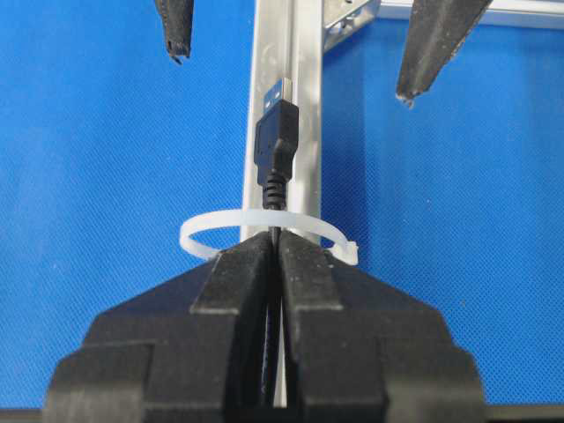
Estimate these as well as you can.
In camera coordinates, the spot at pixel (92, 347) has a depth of 84 millimeters.
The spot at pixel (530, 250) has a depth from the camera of 240 millimeters.
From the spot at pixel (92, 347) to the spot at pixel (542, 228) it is 213 millimeters.
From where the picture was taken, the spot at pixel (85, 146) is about 254 millimeters away.
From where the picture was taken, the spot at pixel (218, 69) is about 274 millimeters away.
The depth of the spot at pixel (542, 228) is 244 millimeters.
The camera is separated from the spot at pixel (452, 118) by 265 millimeters.
